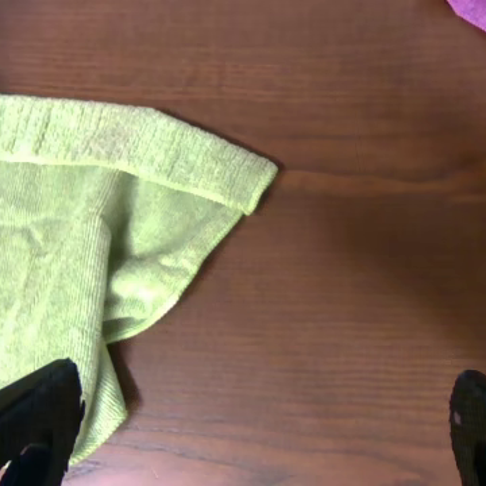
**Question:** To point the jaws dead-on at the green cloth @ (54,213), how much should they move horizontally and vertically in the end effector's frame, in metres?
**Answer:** 0.148 metres to the left, 0.038 metres down.

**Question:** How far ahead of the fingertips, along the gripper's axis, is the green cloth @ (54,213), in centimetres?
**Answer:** 21.3 centimetres.

